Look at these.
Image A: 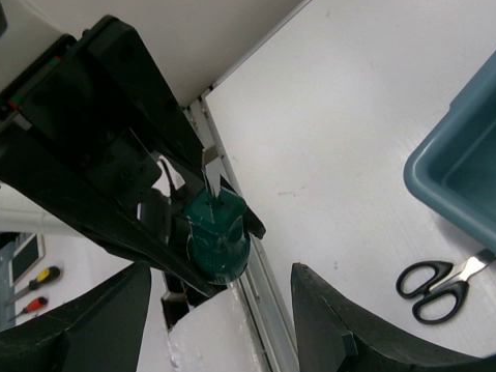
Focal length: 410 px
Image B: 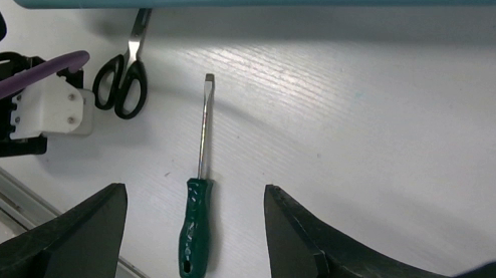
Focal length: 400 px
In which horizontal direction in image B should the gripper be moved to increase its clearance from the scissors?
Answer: Right.
